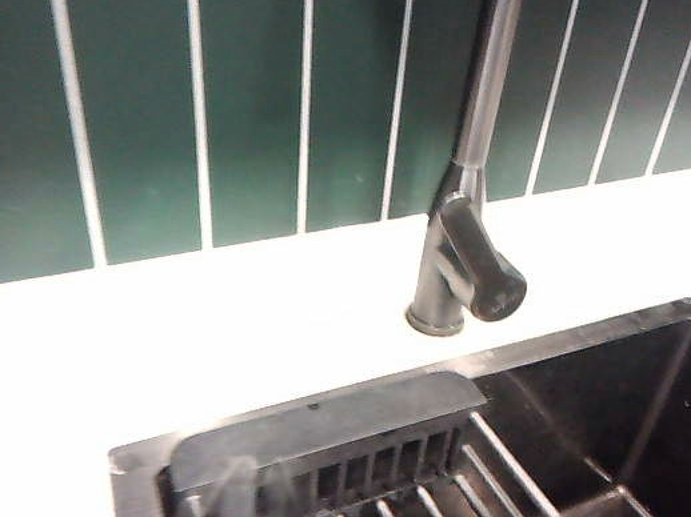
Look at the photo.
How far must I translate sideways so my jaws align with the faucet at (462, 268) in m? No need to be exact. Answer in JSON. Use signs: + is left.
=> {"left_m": -0.10}
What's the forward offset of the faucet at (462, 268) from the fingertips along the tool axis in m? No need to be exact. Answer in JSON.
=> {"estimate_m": 0.29}
